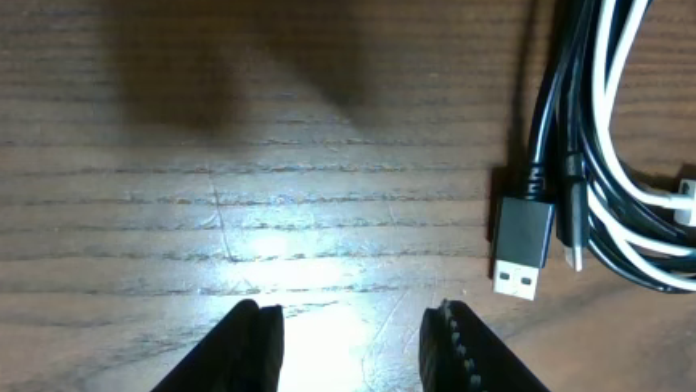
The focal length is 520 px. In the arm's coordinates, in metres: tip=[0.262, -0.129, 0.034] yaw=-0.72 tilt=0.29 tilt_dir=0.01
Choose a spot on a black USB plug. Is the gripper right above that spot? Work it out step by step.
Black USB plug: at (526, 216)
Where the gripper would land: (311, 228)
Gap right in the image ≈ 0.058 m
Gap up in the image ≈ 0.003 m
Image right, in the arm's axes = (cos(yaw), sin(yaw)) = (cos(-0.72), sin(-0.72)) = (0.752, -0.659)
Image up, in the arm's axes = (-sin(yaw), cos(yaw)) = (0.659, 0.752)
Move = gap right × image right + gap up × image up = 0.058 × (0.752, -0.659) + 0.003 × (0.659, 0.752) = (0.046, -0.036) m
Target = tip + move = (0.262, -0.129) + (0.046, -0.036) = (0.308, -0.165) m
Length of the move = √(0.046² + (-0.036)²) = 0.058 m
Lined up (within 0.02 m)? 0.058 ≥ 0.02, so no
